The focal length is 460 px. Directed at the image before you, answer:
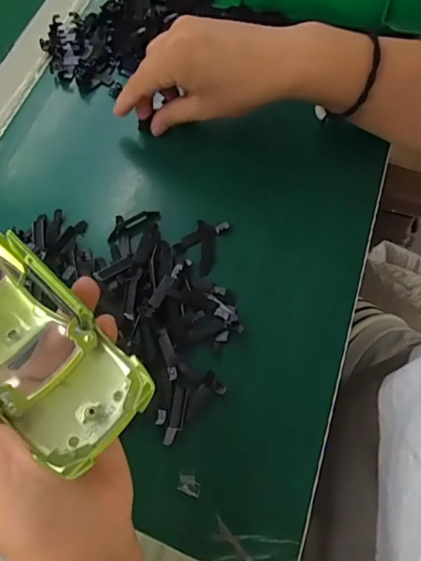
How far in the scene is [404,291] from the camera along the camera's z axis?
2.187 ft

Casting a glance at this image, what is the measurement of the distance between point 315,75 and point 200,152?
11.8cm

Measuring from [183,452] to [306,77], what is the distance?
240mm

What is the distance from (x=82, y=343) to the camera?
193 mm

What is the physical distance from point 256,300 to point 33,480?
0.183m

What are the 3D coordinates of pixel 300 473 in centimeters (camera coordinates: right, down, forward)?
(5.0, 10.9, 26.8)

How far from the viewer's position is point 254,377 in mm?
286

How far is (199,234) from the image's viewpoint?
325 millimetres

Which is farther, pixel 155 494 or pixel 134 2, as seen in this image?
pixel 134 2

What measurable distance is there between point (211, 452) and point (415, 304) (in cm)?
48.0

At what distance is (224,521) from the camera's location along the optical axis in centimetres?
25.4

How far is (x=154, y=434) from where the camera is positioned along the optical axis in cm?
26.8

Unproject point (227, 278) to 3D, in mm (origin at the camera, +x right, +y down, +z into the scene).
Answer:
(11, -1, 314)

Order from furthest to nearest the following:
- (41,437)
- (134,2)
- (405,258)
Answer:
(405,258)
(134,2)
(41,437)

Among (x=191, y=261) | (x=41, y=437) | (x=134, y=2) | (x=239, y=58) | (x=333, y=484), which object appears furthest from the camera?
(x=134, y=2)

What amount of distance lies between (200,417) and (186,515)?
0.052 metres

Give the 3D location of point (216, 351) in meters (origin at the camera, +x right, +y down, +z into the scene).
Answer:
(0.003, 0.044, 0.291)

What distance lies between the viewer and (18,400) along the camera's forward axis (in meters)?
0.179

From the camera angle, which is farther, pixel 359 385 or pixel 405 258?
pixel 405 258

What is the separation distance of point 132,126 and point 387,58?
191 mm

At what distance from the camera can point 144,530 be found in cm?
24.9

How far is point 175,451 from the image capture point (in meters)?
0.267
